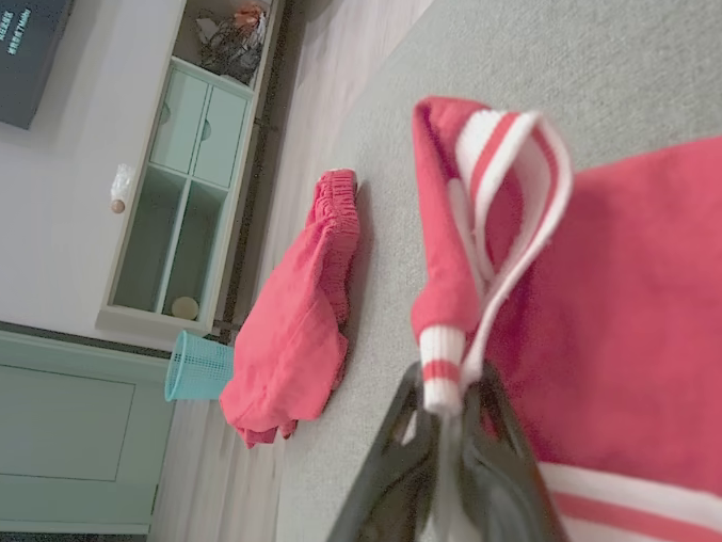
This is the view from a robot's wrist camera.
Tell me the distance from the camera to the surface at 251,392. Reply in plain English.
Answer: Somewhere near 39.3 cm.
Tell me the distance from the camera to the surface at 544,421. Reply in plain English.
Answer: Somewhere near 13.1 cm.
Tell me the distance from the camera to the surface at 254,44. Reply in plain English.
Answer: Somewhere near 251.1 cm.
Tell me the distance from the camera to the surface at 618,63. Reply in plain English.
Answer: Somewhere near 18.3 cm.
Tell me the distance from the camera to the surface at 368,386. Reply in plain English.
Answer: Somewhere near 31.0 cm.
